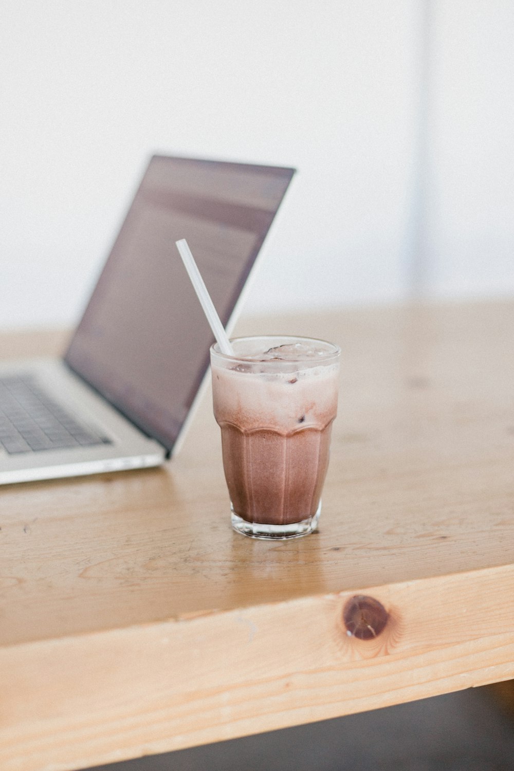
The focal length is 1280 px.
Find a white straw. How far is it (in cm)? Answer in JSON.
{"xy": [204, 297], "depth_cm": 83.8}
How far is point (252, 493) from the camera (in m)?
0.81
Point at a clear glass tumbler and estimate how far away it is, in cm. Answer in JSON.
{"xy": [275, 429], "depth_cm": 78.8}
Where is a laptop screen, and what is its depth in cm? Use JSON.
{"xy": [157, 288], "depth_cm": 109.1}
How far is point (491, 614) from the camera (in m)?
0.77
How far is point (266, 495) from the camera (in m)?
0.81
